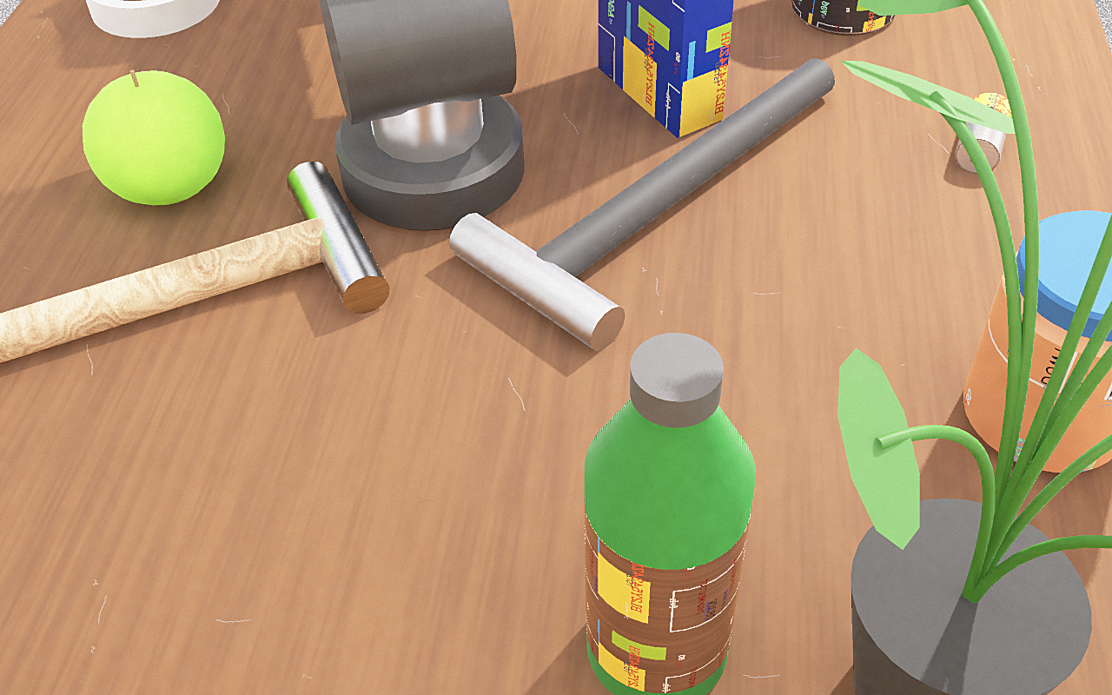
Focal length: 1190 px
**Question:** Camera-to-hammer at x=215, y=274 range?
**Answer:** 0.653 m

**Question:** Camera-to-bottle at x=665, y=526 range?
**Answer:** 0.402 m

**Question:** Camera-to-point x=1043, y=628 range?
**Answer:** 0.430 m

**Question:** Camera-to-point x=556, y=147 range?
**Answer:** 0.755 m

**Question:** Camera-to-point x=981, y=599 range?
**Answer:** 0.439 m

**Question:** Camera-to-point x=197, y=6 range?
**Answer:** 0.860 m

